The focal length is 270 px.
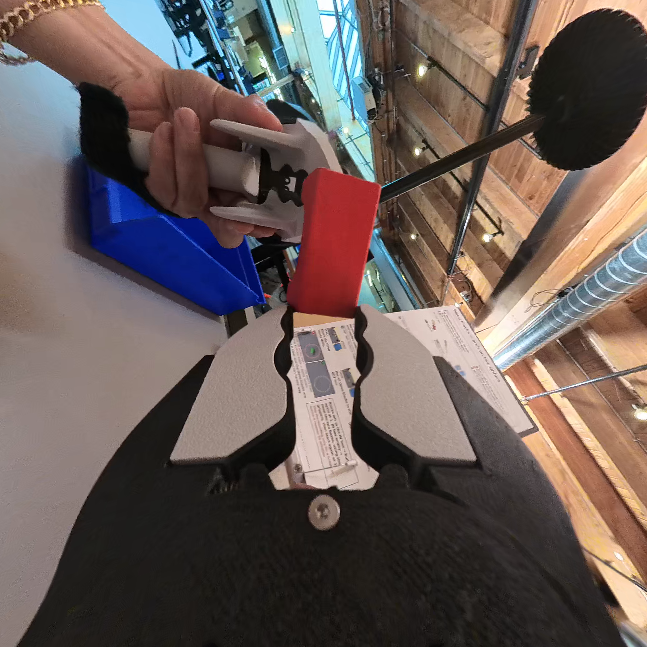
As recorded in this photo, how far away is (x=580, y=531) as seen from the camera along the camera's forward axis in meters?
4.44

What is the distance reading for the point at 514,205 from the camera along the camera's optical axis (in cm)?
334.3

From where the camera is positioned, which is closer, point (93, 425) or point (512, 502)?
point (512, 502)

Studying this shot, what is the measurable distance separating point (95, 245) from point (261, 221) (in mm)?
291

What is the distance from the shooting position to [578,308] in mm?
2215

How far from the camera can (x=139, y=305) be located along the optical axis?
36.5cm

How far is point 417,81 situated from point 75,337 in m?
5.77

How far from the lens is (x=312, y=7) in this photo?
4.61 m

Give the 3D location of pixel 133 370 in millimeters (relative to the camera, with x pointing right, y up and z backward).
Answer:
(-219, -55, -314)

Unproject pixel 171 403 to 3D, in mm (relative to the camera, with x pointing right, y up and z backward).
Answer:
(-43, -22, -76)

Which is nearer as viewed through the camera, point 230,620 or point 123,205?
point 230,620

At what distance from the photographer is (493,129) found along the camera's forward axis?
2908 millimetres

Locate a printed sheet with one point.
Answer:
(437, 350)

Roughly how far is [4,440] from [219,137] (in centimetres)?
25.6

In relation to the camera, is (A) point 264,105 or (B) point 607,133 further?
(B) point 607,133

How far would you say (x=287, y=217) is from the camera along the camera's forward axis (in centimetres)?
16.9

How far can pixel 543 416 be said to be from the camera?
14.138 ft

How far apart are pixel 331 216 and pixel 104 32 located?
220mm
